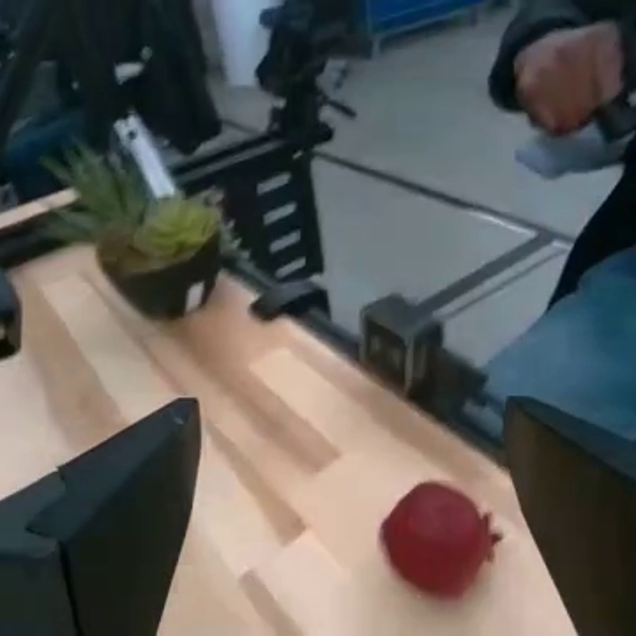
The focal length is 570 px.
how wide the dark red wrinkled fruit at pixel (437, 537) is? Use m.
It's about 0.042 m across.
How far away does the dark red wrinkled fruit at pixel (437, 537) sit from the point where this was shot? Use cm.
Roughly 23.4 cm from the viewpoint.
